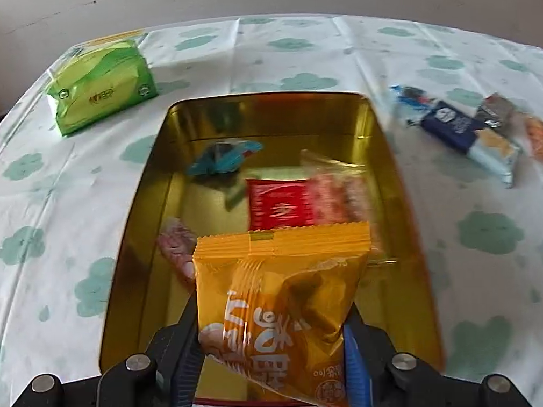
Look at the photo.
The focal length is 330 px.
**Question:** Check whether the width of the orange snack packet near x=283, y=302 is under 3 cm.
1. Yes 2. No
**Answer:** 2.

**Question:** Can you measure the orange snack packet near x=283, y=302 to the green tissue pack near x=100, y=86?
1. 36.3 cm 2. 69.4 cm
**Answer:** 1.

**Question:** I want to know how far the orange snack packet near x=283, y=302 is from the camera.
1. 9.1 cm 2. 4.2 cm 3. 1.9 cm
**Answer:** 1.

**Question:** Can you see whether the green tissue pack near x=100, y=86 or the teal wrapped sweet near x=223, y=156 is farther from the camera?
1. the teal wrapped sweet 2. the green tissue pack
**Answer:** 2.

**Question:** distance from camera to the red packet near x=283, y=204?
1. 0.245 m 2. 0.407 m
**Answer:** 1.

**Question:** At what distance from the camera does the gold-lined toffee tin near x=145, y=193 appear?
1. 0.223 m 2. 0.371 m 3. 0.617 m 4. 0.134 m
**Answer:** 1.

